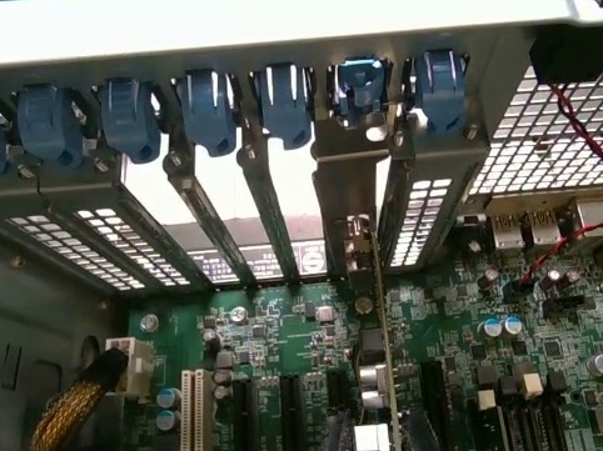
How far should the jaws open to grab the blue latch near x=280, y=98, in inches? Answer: 0.5 inches.
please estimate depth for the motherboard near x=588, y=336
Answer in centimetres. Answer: 22.2 centimetres.
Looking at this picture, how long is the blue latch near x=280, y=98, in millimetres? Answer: 21 millimetres.
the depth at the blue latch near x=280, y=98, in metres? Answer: 0.123 metres.
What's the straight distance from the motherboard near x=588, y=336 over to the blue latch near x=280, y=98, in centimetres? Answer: 18.1 centimetres.
